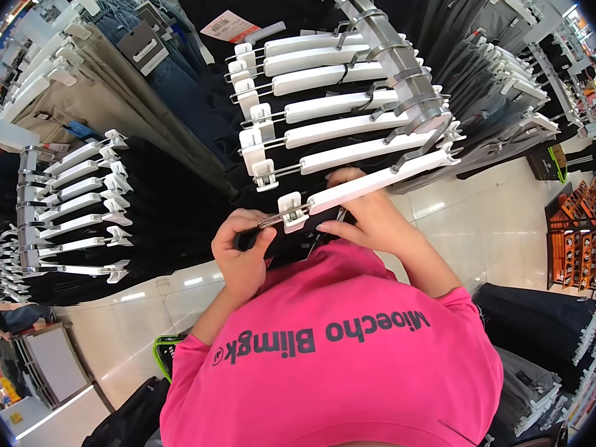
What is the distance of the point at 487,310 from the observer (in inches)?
47.96

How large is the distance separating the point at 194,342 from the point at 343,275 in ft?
0.86

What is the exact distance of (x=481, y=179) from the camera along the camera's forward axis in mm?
1369

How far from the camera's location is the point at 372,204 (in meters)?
0.27

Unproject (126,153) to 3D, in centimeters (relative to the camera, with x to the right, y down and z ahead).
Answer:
(-28.4, -11.5, 28.7)

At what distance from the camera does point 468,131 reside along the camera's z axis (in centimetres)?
49.2

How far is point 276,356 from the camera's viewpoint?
19.8 centimetres

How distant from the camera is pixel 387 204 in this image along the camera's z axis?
28.0 cm

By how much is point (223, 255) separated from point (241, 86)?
19.9 centimetres

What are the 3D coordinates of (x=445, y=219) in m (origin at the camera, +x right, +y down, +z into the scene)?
(1.080, -0.027, 1.433)

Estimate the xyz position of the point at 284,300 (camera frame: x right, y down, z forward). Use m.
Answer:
(-0.015, 0.089, 0.256)

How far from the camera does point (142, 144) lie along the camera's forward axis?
0.32m

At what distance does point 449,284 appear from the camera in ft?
0.99

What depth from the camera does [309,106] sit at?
0.23 metres
